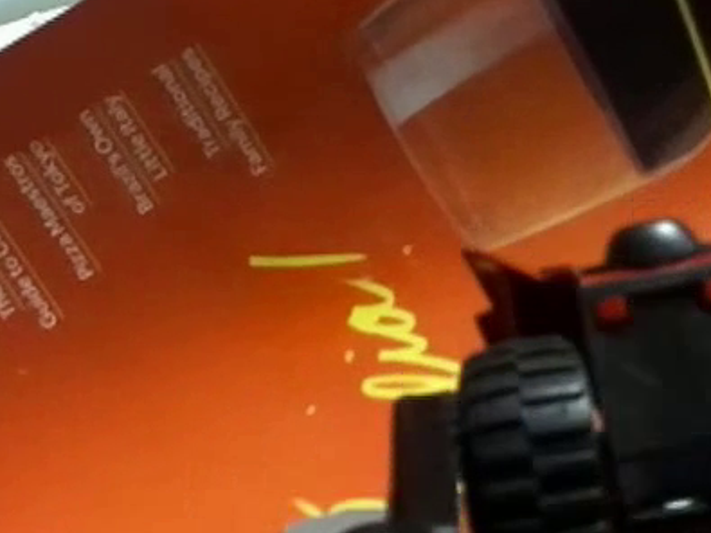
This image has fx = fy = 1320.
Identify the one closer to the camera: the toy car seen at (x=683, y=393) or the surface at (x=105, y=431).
The toy car seen at (x=683, y=393)
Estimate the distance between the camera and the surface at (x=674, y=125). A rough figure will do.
~25 cm
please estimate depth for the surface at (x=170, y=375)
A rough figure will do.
~26 cm
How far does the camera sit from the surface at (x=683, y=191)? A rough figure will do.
~25 cm
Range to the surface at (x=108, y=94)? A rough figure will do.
~25 cm
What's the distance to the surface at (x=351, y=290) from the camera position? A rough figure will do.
~26 cm
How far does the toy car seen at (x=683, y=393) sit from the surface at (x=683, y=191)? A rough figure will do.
~11 cm
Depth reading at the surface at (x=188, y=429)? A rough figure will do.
~26 cm
